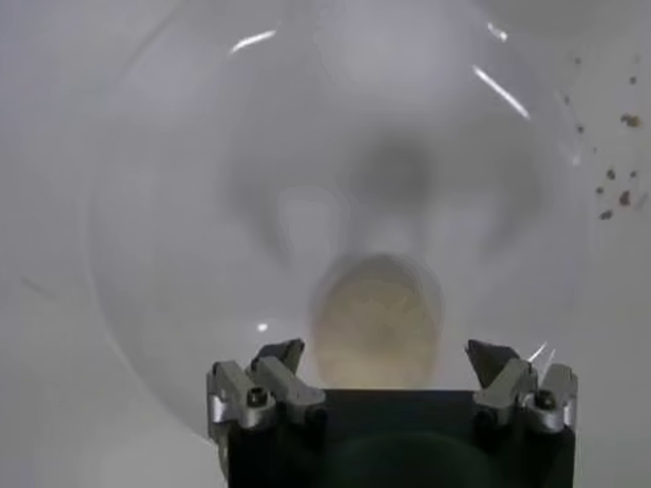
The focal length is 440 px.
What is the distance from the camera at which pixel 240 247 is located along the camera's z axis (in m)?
0.286

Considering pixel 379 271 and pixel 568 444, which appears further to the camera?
pixel 379 271

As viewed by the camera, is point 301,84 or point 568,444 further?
point 301,84

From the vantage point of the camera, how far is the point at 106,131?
0.269 metres

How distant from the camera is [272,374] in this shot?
17.0 centimetres

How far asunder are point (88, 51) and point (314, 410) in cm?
27.3

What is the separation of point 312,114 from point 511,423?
0.214 metres

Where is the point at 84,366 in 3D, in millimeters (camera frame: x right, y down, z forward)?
(-154, 79, 292)

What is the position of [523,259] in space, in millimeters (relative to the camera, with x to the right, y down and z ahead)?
(136, 10, 287)

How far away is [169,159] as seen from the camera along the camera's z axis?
0.917 ft

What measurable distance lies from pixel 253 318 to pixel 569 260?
0.720 ft

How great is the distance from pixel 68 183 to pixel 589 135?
1.155 ft

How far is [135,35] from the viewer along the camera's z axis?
29.1 cm

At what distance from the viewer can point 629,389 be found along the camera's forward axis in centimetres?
29.1

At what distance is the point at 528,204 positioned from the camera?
0.937 feet

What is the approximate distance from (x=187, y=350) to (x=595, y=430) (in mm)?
288

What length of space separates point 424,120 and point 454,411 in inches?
7.68

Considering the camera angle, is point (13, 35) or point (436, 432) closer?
point (436, 432)

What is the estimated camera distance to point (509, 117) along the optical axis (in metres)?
0.279

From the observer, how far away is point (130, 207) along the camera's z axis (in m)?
0.278

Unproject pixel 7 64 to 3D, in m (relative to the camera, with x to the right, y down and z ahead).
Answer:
(-0.199, -0.113, 0.292)
